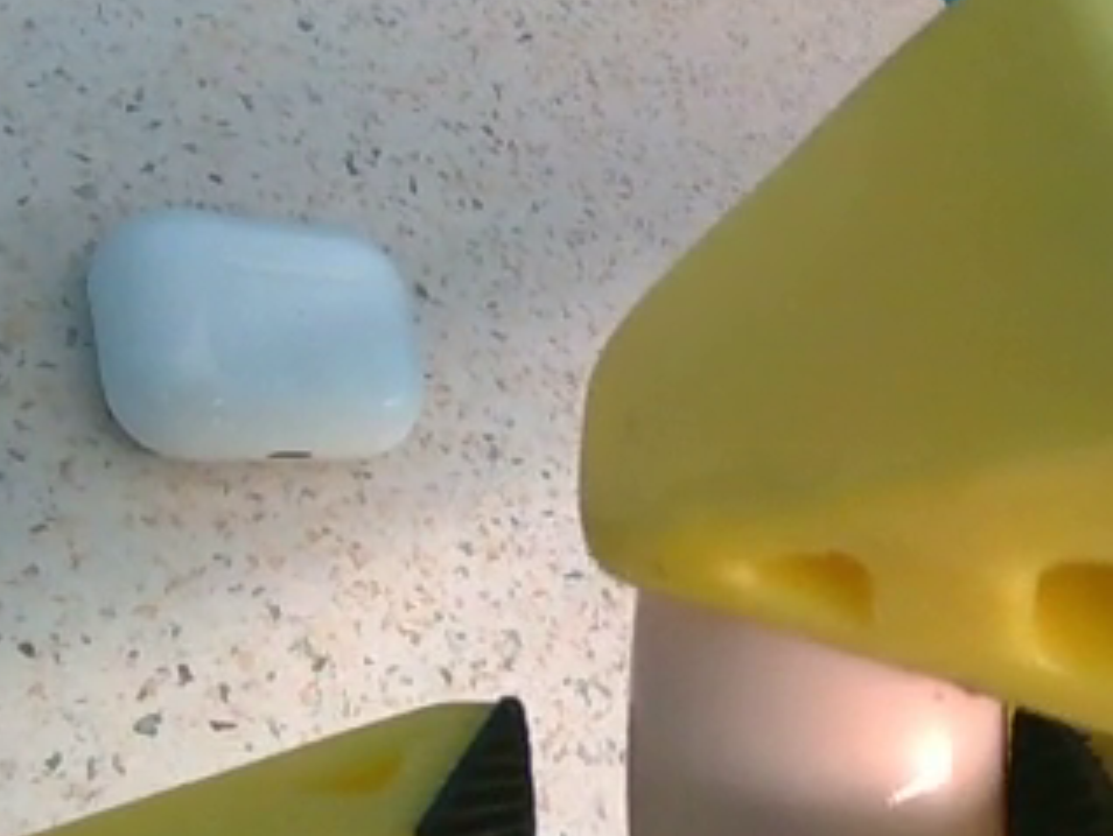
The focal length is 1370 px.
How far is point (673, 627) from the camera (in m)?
0.07
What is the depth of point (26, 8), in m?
0.25
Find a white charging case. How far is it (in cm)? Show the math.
Pixel: (253, 341)
Edges: (96, 335), (414, 335)
Size in pixels = 414 − 96 = 318 px
Real size ≈ 5.5 cm
Depth = focal length × real size / size in pixels = 1370 × 5.5 / 318 = 23.7 cm
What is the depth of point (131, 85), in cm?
26.1
